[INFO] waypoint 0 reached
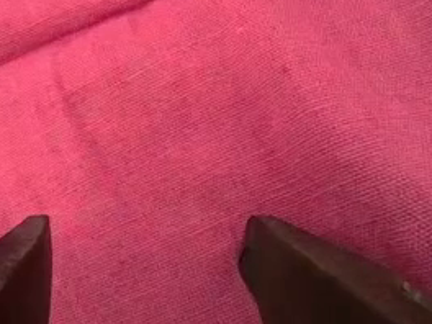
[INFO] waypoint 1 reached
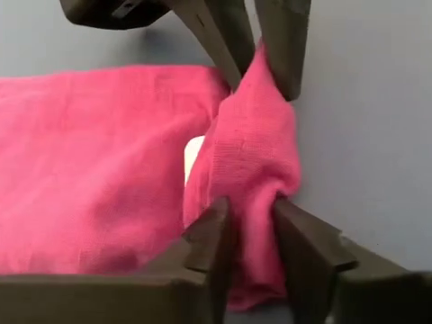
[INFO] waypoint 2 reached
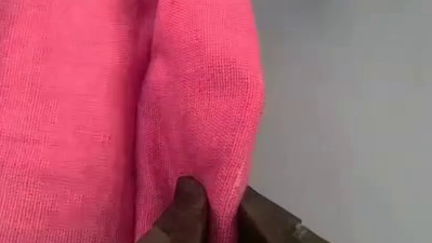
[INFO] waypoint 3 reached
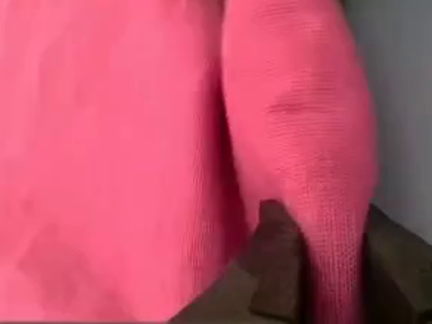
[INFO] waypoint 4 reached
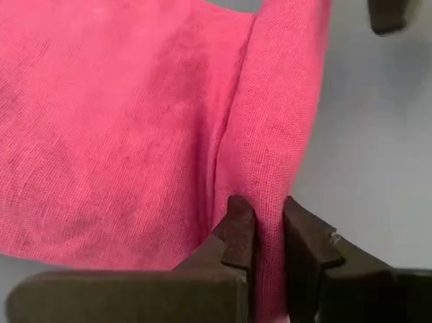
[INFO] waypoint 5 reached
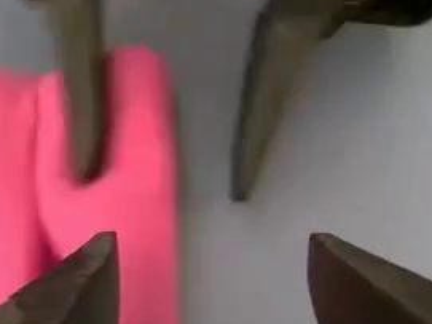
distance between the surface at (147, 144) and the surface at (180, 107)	3 cm.
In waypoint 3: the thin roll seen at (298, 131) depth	10 cm.
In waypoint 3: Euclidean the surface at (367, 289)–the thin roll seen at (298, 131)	3 cm.
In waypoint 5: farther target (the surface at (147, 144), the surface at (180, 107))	The surface at (180, 107).
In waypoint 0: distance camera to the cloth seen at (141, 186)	12 cm.
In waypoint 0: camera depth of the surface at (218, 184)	12 cm.
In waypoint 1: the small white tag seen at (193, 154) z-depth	12 cm.
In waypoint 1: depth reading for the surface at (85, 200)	12 cm.
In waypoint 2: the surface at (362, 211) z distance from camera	15 cm.
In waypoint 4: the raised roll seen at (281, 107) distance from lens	10 cm.
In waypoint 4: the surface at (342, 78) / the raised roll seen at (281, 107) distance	7 cm.
